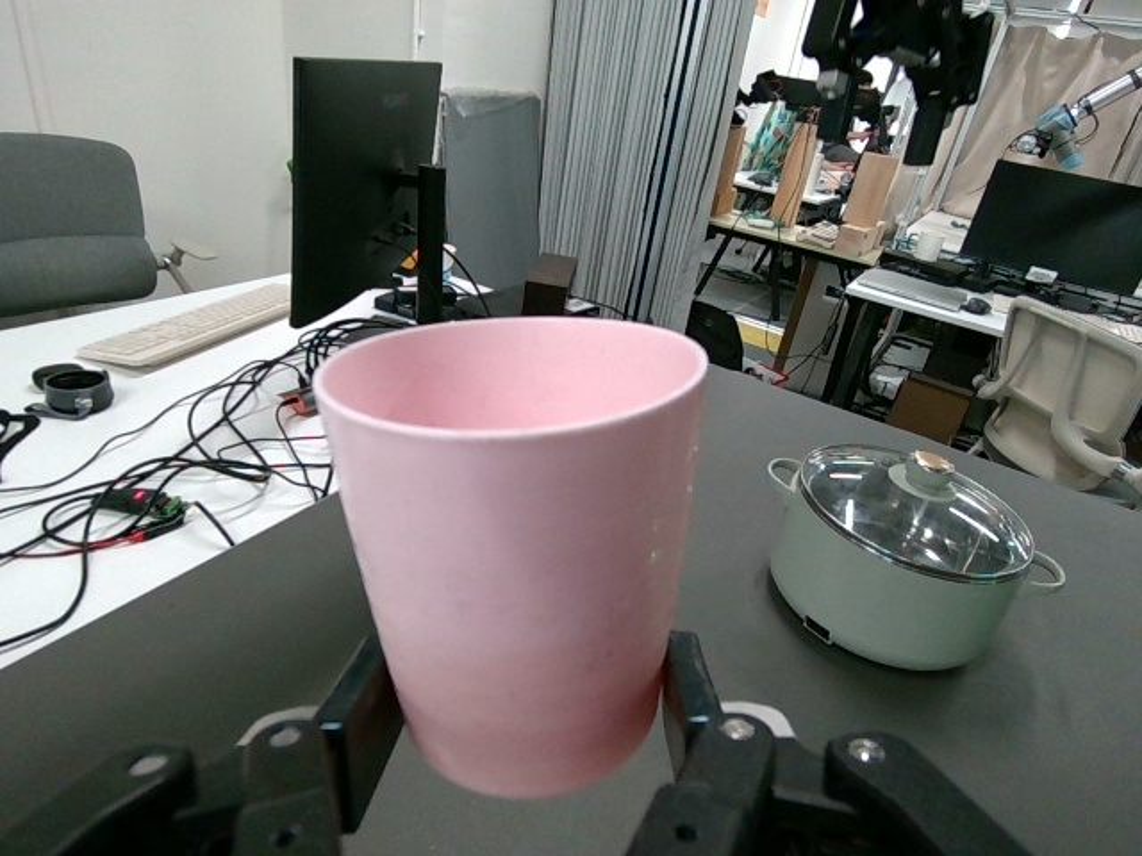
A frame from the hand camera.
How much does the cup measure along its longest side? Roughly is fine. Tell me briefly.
Around 10cm, longest side.

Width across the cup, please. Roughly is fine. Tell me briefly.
The cup: about 6cm.

